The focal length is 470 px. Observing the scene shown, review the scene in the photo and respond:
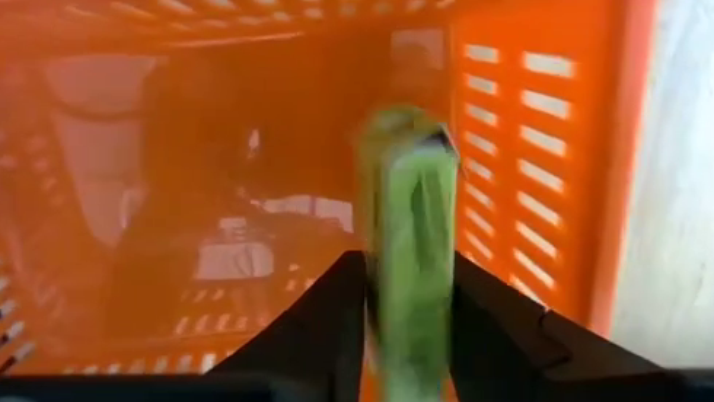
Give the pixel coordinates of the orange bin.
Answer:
[216, 24]

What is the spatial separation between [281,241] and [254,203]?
14 mm

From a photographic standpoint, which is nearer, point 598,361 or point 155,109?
point 598,361

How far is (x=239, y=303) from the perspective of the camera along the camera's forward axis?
0.148 m

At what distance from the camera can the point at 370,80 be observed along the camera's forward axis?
0.123 m

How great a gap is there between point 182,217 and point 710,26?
0.149m

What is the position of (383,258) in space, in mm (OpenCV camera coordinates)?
(5, 10, 80)

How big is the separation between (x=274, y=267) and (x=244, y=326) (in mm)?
23

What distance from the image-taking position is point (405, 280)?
0.081m

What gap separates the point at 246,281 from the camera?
14.5 cm

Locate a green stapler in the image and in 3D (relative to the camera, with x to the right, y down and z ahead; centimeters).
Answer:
(408,251), at (0.9, 0.8, 7.9)

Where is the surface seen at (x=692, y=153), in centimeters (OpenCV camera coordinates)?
(9.4, -1.3, 13.0)

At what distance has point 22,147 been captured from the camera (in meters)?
0.126

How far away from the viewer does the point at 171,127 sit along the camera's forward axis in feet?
0.413

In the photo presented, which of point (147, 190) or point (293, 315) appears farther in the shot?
point (147, 190)

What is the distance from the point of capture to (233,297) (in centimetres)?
14.7

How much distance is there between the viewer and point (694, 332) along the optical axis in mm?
155

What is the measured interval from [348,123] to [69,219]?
84 mm
